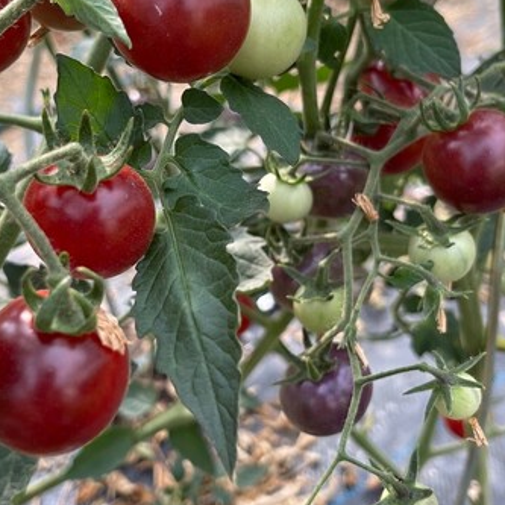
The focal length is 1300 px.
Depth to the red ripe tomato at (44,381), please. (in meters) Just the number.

0.281

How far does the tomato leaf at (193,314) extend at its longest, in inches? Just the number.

2.8

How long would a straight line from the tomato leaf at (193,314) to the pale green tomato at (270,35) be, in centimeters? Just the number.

7.6

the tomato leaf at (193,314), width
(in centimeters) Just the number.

2.4

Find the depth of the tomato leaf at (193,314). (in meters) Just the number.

0.311

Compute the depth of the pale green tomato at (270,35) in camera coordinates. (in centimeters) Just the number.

33.3

